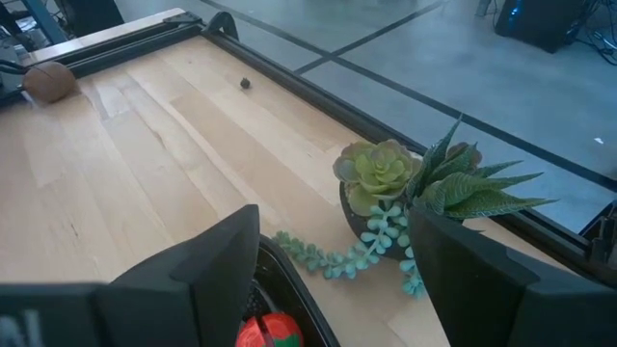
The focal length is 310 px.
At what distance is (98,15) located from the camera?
2052 mm

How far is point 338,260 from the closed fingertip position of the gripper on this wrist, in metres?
0.159

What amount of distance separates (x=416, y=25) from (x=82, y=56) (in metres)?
2.501

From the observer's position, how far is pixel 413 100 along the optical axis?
182.4cm

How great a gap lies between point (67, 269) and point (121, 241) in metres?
0.050

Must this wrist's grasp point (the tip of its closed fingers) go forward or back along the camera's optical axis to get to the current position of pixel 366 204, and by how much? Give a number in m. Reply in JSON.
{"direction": "forward", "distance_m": 0.130}

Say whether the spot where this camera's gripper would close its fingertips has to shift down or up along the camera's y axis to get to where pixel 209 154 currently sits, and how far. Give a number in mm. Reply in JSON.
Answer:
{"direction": "up", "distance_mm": 40}

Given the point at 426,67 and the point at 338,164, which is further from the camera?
the point at 426,67

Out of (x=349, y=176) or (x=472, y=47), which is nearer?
(x=349, y=176)

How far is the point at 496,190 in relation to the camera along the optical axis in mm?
190

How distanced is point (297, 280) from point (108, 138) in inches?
13.81

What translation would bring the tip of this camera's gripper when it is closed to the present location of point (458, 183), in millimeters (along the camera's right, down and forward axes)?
(83, -11, 86)

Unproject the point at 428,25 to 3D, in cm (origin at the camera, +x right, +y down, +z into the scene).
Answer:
(95.8, -116.4, 247.6)

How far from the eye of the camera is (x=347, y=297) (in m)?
0.255

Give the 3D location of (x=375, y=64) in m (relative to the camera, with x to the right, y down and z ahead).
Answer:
(0.460, -0.736, 2.133)

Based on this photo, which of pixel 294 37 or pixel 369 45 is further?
pixel 294 37

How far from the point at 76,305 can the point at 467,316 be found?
78 mm

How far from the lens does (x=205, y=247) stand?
73 millimetres

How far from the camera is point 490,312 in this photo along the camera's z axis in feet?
0.217

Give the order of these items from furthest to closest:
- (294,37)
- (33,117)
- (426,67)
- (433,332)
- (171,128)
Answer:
(294,37) > (426,67) > (33,117) > (171,128) > (433,332)

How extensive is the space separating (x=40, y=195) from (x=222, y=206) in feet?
0.722

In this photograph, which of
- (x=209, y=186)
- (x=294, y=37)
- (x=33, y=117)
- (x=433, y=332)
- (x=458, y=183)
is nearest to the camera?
(x=458, y=183)

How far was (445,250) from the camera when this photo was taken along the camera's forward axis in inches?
3.23

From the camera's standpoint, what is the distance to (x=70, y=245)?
307 millimetres

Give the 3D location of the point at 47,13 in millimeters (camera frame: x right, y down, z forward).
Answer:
(-1627, -991, 1950)

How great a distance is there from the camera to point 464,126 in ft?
5.367

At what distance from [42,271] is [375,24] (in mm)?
2717
